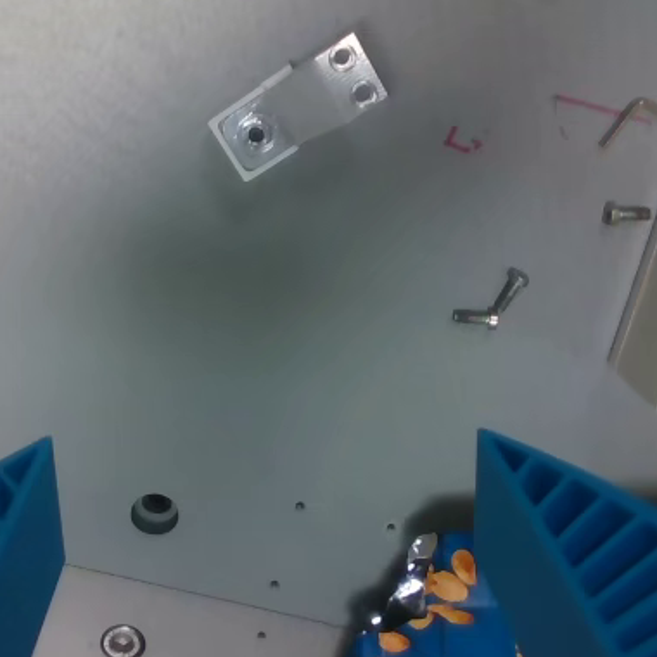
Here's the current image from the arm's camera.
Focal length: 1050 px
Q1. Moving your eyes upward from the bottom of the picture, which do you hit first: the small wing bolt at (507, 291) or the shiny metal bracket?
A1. the small wing bolt

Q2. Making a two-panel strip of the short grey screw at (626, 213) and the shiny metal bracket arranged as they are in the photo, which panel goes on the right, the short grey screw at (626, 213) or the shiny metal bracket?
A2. the short grey screw

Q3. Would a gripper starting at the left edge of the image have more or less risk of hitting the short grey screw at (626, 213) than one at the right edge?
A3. less

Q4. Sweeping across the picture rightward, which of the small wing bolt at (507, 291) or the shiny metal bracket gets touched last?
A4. the small wing bolt

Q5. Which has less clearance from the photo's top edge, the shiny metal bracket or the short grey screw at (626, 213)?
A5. the shiny metal bracket

